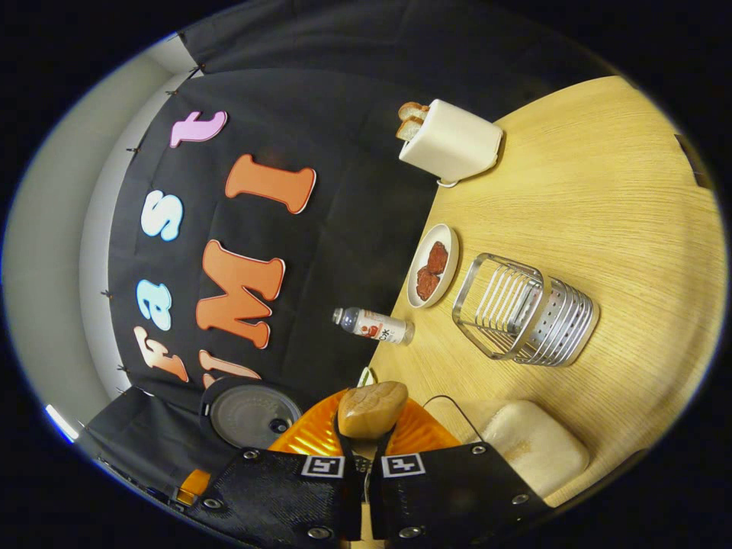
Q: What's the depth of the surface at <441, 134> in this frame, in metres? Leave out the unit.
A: 0.336
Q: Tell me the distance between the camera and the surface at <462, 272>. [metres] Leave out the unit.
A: 0.423
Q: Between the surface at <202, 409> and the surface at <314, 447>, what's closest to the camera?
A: surface at <314, 447>
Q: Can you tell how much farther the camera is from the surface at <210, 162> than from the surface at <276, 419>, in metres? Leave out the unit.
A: 0.254
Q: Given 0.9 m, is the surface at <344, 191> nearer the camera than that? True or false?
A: true
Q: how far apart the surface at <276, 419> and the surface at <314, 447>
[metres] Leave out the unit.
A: 0.417
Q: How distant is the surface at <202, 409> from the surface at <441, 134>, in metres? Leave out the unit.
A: 0.695
